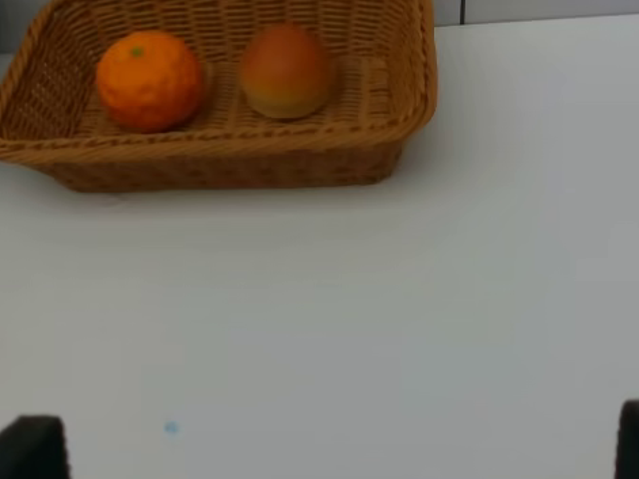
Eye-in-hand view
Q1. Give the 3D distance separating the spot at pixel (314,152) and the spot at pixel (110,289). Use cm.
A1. 15.3

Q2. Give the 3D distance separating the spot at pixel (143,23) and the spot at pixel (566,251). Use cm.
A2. 36.1

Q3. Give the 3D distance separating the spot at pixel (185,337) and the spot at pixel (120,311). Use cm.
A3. 4.8

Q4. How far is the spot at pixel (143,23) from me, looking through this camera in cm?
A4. 63.4

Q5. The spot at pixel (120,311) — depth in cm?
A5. 49.7

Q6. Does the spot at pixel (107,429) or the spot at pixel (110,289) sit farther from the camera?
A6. spot at pixel (110,289)

